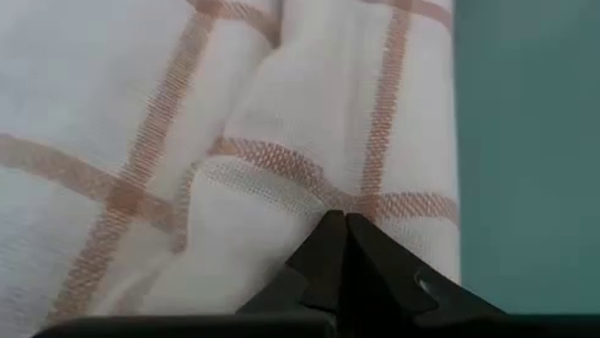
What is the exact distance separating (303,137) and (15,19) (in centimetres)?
8.4

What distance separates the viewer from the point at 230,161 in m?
0.11

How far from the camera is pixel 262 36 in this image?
131mm

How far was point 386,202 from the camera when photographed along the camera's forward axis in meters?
0.11

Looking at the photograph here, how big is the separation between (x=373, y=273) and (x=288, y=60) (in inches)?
2.74

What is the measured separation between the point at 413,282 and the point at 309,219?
0.04 metres

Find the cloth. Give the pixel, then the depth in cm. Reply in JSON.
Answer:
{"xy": [280, 188], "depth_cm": 10.5}

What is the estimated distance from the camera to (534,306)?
130 mm

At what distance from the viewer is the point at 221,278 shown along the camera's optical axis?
0.331 ft

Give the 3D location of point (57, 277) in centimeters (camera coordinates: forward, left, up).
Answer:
(9.8, 5.9, -2.6)

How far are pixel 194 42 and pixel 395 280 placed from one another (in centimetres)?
9.6

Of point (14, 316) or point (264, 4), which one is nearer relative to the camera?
point (14, 316)

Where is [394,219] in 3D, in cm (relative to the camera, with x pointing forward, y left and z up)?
(10.5, -2.5, -1.3)

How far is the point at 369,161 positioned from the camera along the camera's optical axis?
0.11 meters

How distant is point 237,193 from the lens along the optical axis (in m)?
0.10

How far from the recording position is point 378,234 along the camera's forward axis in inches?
3.61
